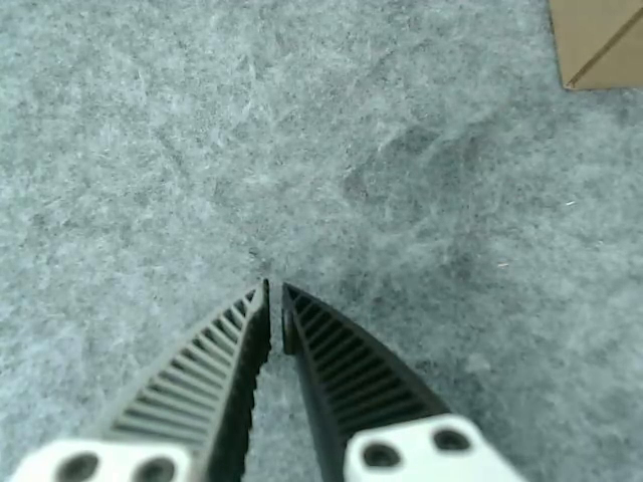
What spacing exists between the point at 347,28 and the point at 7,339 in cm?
15.8

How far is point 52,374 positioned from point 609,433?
0.174m

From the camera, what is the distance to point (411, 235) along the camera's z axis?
15.0cm

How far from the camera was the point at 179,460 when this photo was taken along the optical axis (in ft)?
0.225

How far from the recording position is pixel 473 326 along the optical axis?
0.144 meters

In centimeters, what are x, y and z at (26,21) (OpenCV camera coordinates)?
(-11.2, -8.6, 17.2)

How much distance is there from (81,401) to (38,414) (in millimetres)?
14

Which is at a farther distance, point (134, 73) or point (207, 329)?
point (134, 73)

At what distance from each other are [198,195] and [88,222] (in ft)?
0.125

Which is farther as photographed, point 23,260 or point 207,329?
point 23,260

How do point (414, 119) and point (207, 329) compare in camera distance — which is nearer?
point (207, 329)

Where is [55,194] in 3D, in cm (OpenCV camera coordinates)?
(-9.2, -1.8, 15.8)

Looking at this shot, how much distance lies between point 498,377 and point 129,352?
4.60 inches

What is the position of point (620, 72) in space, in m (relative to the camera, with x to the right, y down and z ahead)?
(0.097, -0.056, 0.147)

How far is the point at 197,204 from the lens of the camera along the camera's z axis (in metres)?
0.155

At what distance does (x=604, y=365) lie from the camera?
140mm

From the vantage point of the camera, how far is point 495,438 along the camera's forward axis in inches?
5.39

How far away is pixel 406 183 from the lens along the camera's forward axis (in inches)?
6.05

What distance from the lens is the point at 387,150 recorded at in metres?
0.156

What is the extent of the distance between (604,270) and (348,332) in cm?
9.3

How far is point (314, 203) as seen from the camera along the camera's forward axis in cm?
15.3
